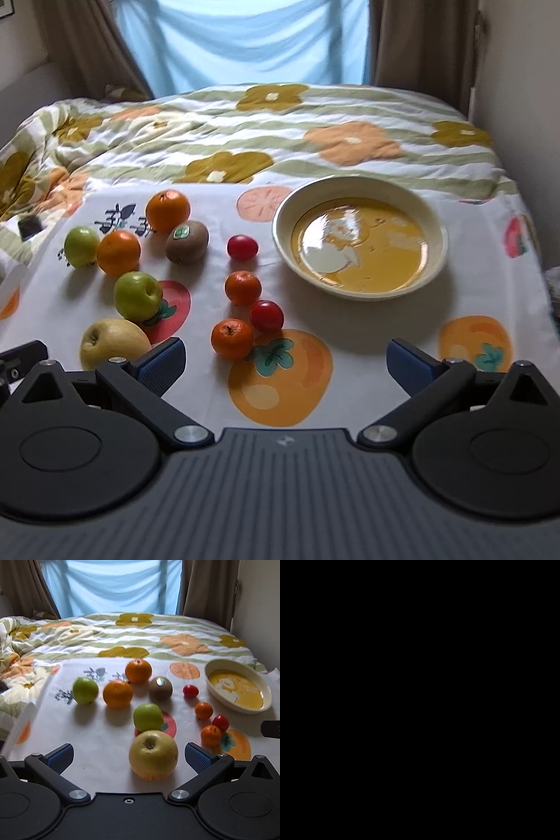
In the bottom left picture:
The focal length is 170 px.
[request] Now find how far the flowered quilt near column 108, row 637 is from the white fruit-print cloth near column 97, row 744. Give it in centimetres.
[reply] about 87.0 cm
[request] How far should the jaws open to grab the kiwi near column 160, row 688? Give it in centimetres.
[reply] about 4.9 cm
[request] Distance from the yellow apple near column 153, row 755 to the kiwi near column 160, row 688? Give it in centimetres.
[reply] about 16.1 cm
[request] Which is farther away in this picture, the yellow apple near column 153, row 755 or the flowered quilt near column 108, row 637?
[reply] the flowered quilt
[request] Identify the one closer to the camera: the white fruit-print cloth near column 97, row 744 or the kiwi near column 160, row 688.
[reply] the white fruit-print cloth
